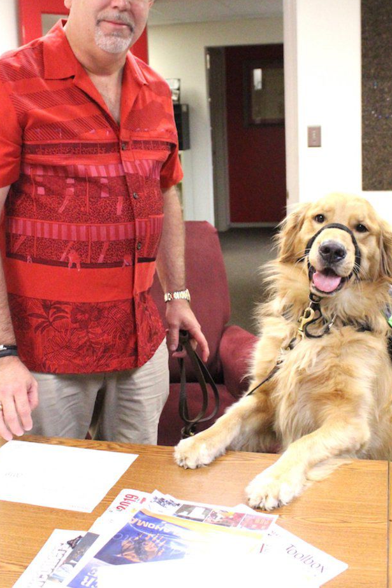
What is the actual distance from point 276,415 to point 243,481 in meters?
0.45

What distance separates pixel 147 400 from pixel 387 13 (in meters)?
3.41

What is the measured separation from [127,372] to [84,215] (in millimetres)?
419

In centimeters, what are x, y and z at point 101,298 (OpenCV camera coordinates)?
(-22, 1, 157)

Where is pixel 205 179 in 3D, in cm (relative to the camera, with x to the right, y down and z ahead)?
(12, -149, 873)

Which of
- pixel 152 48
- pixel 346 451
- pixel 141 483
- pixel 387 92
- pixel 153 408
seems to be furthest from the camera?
pixel 152 48

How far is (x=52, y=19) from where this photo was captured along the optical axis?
4215mm

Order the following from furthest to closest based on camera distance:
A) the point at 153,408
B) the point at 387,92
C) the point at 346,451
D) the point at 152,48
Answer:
1. the point at 152,48
2. the point at 387,92
3. the point at 153,408
4. the point at 346,451

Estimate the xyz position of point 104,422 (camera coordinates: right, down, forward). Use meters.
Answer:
(-0.24, 0.34, 1.78)

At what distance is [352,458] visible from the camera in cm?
148

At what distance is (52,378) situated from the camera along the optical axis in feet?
5.16

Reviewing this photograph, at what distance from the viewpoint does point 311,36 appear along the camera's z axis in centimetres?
431

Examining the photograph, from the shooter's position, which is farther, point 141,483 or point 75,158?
point 75,158

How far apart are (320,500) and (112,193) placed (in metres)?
0.80

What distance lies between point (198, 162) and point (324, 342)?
24.0 ft

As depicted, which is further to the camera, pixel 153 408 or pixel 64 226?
pixel 153 408

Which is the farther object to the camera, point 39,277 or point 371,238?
point 371,238

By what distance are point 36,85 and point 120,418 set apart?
84 cm

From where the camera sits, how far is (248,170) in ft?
32.8

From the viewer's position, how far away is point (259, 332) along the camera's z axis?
6.28 ft

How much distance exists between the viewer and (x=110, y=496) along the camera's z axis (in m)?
1.18

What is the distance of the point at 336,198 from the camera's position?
72.4 inches

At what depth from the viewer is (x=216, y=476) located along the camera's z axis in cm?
127
